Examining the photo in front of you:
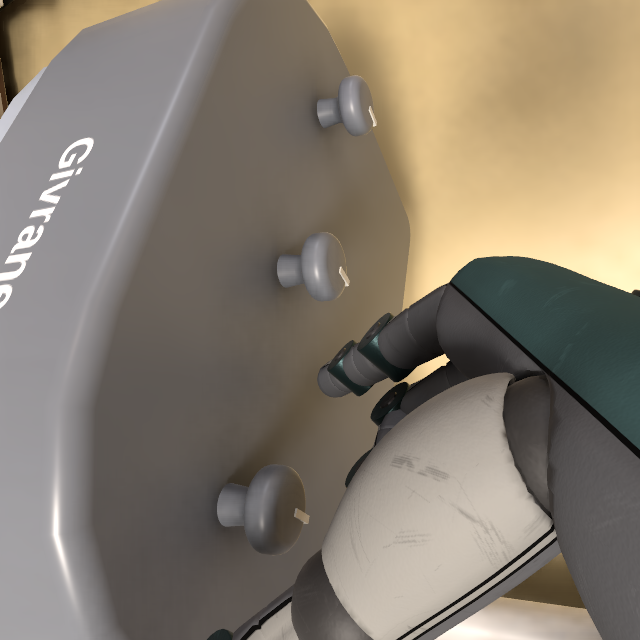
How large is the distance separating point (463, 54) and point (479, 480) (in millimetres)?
457

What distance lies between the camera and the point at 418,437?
0.09 m

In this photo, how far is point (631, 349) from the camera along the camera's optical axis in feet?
0.24

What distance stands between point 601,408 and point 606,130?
0.43 m

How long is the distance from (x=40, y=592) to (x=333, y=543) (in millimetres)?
81

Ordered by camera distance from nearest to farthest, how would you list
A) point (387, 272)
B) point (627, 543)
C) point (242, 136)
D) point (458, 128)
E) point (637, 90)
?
point (627, 543) → point (242, 136) → point (387, 272) → point (637, 90) → point (458, 128)

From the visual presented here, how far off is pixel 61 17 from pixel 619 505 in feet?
2.40

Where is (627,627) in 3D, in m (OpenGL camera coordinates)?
(0.033, -0.033, -0.061)

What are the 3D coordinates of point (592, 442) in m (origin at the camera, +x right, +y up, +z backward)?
(0.032, -0.014, -0.067)

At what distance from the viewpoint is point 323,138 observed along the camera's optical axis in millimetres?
268

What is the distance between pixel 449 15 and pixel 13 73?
503 mm

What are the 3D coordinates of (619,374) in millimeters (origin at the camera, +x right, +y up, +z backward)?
(37, -7, -70)

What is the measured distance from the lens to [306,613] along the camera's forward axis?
0.10 m

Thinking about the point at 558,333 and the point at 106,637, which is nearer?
the point at 558,333

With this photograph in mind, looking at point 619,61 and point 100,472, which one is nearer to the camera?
point 100,472

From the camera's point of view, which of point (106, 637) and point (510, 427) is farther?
point (106, 637)

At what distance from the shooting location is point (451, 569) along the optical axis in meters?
0.08

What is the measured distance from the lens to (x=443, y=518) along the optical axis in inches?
3.20

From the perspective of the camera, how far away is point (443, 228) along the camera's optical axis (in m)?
0.48

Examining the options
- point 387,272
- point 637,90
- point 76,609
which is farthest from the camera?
point 637,90

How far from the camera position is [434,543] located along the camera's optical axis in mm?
82

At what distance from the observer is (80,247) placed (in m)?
0.15

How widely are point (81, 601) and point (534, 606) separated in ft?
1.36
